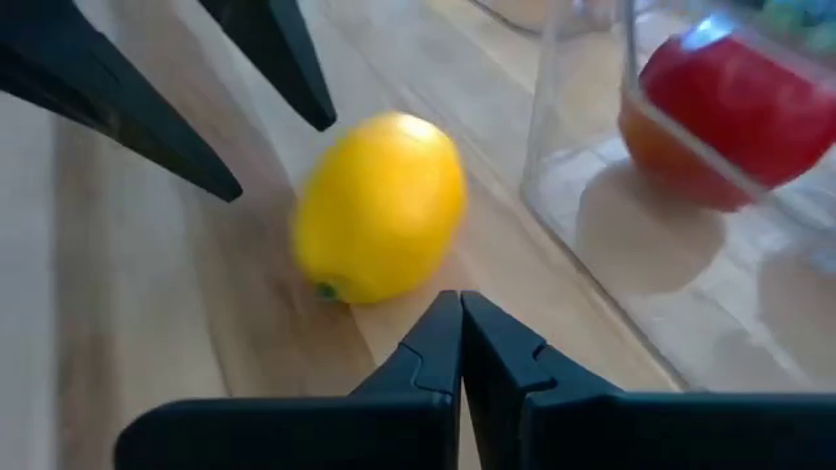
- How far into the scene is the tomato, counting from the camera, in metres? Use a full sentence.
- The tomato is at a depth of 0.135 m.
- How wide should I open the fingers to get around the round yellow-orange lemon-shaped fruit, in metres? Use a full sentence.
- Width-wise, the round yellow-orange lemon-shaped fruit comes in at 0.047 m.
